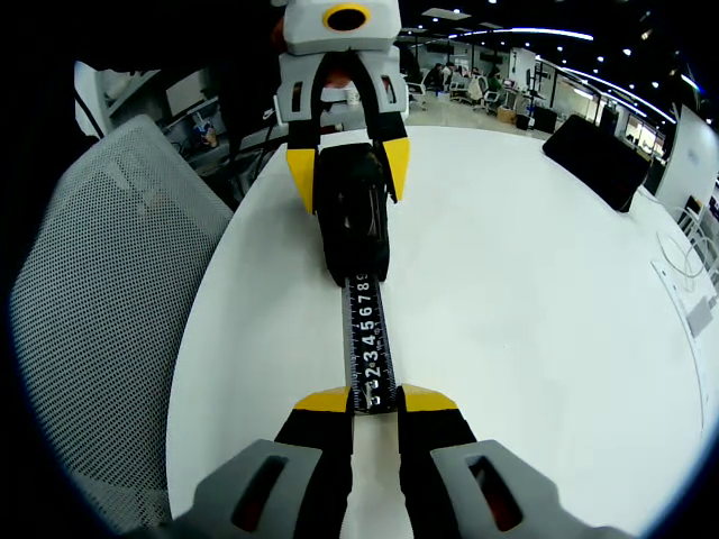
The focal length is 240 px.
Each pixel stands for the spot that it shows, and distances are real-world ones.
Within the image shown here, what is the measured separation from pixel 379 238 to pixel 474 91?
535.0cm

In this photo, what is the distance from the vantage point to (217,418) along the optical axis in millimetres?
112

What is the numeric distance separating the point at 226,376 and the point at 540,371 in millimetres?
210

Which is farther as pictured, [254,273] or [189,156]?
[189,156]

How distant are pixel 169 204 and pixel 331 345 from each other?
9.26 inches

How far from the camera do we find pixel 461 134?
40.5 centimetres

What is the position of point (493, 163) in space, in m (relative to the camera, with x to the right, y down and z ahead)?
(0.197, -0.179, 0.308)

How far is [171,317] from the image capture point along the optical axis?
17.1cm

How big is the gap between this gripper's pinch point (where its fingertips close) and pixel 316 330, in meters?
0.05

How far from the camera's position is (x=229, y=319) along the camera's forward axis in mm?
162

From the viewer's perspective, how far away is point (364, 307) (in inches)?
5.89

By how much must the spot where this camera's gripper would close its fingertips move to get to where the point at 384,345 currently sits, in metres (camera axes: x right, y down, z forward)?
(0.005, -0.022, 0.008)

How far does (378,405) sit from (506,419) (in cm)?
7.6

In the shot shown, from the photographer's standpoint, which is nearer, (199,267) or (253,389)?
(253,389)

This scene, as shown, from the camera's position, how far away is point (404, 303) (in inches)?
6.35

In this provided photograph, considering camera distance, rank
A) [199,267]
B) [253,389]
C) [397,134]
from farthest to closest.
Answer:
[199,267], [397,134], [253,389]

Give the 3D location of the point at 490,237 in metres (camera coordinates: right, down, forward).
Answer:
(0.112, -0.036, 0.197)

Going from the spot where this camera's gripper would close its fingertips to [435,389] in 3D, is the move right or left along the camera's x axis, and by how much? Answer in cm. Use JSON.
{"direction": "right", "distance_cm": 3.4}

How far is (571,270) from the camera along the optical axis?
165 millimetres

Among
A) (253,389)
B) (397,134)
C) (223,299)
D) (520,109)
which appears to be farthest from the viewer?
(520,109)

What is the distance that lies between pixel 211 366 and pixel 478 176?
1.168 feet

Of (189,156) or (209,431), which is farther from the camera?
(189,156)

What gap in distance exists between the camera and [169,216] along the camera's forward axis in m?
0.19

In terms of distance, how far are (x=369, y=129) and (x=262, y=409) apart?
0.673ft

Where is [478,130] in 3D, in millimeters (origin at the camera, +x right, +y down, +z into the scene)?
(251, -335, 431)

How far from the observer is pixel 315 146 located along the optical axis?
147mm

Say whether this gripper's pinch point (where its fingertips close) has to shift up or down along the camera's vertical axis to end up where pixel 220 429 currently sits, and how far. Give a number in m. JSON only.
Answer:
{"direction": "down", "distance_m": 0.036}
